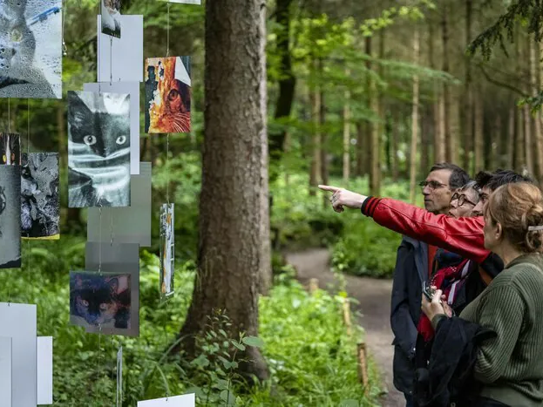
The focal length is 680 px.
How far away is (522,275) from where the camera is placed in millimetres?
2863

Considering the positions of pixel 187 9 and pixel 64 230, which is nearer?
pixel 187 9

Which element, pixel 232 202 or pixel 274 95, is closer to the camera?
pixel 232 202

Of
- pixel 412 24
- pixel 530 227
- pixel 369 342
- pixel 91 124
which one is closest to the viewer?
pixel 530 227

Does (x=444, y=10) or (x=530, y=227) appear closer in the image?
(x=530, y=227)

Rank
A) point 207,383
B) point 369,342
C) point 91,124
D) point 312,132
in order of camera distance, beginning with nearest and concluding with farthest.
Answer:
point 91,124
point 207,383
point 369,342
point 312,132

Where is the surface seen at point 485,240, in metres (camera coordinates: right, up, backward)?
(0.95, -0.16, -3.02)

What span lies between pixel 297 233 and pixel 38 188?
17.0 metres

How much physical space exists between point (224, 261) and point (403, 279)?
210cm

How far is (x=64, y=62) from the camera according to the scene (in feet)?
37.4

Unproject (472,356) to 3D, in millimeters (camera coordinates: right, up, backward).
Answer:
(843, -639, -2860)

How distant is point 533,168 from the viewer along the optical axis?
21.4 meters

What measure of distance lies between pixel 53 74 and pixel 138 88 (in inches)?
17.3

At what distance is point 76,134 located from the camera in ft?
11.3

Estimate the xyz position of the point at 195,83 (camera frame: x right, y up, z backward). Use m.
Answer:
(-1.85, 2.93, -16.55)

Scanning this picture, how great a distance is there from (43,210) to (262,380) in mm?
3543

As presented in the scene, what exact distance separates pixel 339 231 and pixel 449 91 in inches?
219

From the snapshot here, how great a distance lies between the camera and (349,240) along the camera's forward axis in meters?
19.1

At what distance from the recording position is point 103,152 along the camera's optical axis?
11.4 ft

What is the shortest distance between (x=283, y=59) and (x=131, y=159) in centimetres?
1302

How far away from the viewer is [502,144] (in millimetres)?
43692

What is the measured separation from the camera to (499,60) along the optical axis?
66.8 feet

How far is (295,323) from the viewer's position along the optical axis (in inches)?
376
